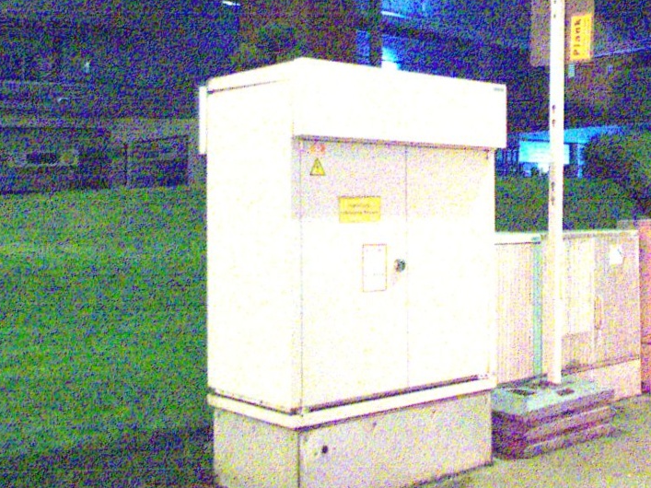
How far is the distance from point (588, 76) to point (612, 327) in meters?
45.3

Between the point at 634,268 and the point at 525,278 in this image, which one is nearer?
the point at 525,278

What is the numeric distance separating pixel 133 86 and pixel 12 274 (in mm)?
45913

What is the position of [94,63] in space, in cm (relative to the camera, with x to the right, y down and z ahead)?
(-1527, -1161, 6177)

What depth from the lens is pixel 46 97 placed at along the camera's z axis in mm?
49859

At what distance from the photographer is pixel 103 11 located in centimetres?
5085

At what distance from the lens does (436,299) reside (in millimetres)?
4424

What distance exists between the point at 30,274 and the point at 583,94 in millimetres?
45009

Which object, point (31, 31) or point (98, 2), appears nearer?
point (98, 2)

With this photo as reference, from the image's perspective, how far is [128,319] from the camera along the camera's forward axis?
6.79 m

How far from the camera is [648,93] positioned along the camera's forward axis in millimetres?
45525

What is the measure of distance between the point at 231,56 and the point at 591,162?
8.72m

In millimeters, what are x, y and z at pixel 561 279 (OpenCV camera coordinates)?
(1490, 217, 5686)

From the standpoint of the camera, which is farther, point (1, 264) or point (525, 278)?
point (1, 264)

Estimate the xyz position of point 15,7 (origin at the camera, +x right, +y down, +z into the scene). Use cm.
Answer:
(-1637, -1210, 4933)

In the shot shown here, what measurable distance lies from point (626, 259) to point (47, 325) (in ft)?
13.0

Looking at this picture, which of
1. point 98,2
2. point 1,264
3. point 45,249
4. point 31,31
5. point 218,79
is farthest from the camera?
point 31,31

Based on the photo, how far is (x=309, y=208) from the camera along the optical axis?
3.96 m

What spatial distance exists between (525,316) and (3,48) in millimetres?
60828

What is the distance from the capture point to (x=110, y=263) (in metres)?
8.50

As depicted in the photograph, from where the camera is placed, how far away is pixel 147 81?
64.2m

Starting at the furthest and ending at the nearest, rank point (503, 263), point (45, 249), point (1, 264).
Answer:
point (45, 249) → point (1, 264) → point (503, 263)

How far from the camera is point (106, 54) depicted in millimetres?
62172
